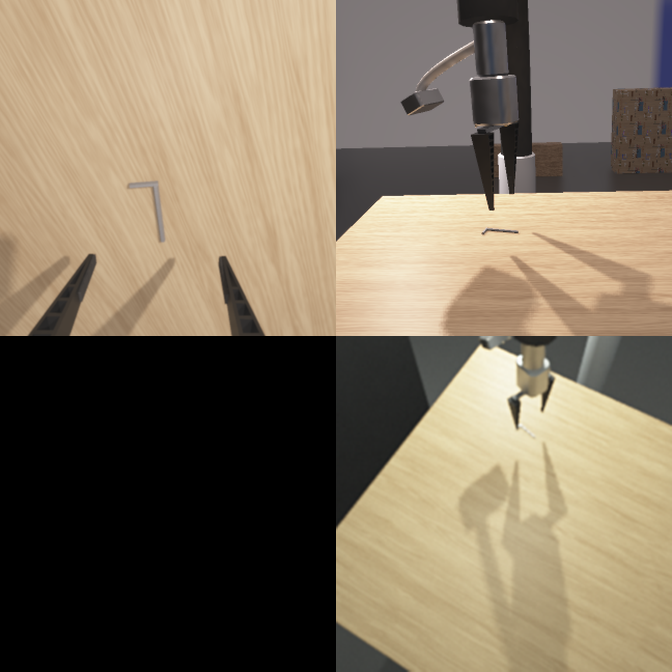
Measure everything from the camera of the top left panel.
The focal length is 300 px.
Who's farther from the camera here, the point at 177,235 or the point at 196,50?
The point at 177,235, it's more distant.

What's the z-distance of the hex key at pixel 157,202 from the camera? A rough figure will do.
Roughly 20 centimetres.

how far between the hex key at pixel 157,202 and the point at 177,235
A rough figure will do.
Looks like 3 centimetres.

I'm trying to figure out if the point at 272,270 or the point at 300,143 is closer to the camera. Which?
The point at 300,143, by the look of it.

What depth would a depth sensor at the camera report for the point at 227,230? A rough figure will do.
21 centimetres, roughly.

What's the distance to the point at 254,174 from the camera position? A rough figure will do.
The depth is 19 centimetres.

Estimate the camera's range to the point at 187,55. A rough figure will do.
Looks like 16 centimetres.

How far is the point at 300,143 from the point at 196,50? A rough figure will do.
It comes to 8 centimetres.

